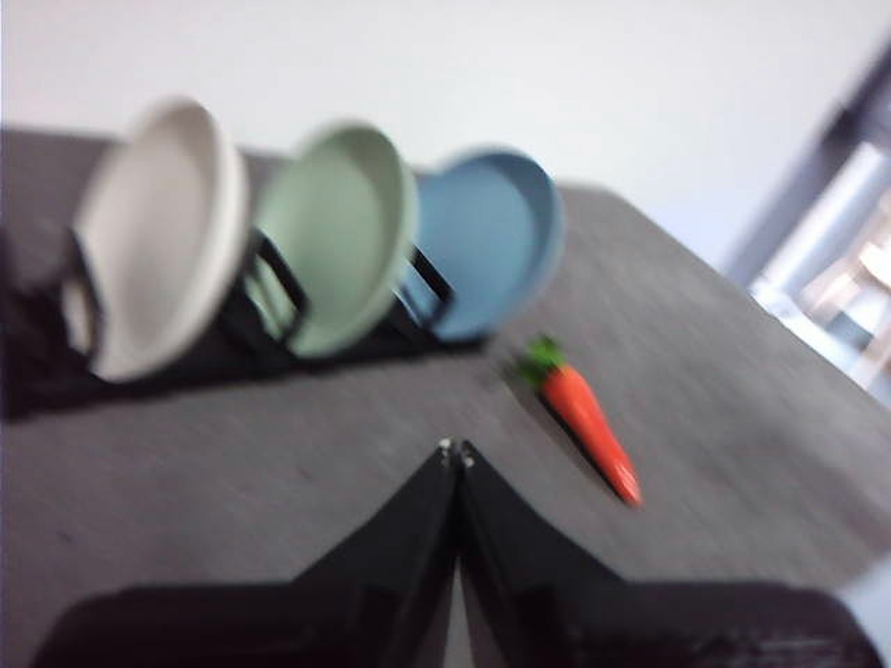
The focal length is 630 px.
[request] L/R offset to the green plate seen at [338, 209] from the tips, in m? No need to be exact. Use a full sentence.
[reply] Measured sideways from the fingers, the position of the green plate seen at [338, 209] is 0.10 m to the left.
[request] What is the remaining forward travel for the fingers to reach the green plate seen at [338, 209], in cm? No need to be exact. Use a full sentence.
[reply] The forward distance from the fingertips along the gripper's axis to the green plate seen at [338, 209] is 43 cm.
